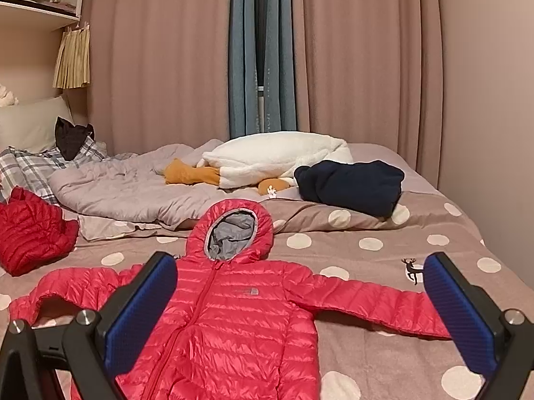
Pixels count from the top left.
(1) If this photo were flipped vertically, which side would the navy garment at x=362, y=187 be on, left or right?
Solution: right
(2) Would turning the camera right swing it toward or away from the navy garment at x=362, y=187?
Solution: toward
